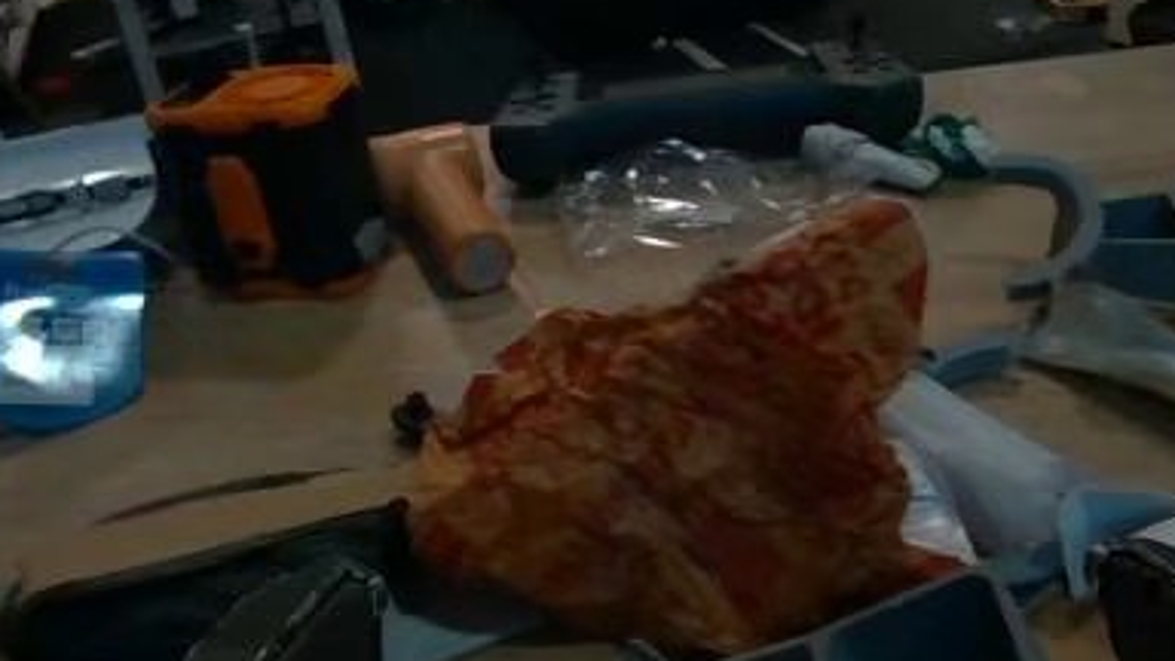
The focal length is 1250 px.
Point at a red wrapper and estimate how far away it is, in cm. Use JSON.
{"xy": [686, 454], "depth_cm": 31.7}
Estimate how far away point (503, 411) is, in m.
0.366
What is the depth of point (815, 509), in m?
0.306
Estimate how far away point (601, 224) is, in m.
0.546
